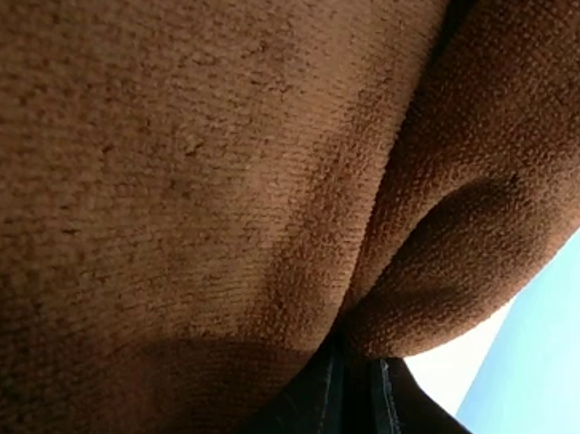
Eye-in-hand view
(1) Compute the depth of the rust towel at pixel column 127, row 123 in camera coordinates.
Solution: About 69 mm.
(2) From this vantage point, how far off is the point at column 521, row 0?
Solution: About 108 mm.
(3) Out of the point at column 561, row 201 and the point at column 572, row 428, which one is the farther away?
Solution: The point at column 572, row 428.
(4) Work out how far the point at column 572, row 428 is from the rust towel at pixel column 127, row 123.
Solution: About 499 mm.
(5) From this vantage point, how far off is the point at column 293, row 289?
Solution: About 111 mm.
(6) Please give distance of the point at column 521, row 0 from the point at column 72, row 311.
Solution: About 88 mm.
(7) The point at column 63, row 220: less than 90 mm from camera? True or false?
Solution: True.
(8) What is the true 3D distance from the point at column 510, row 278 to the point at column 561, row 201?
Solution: About 19 mm.
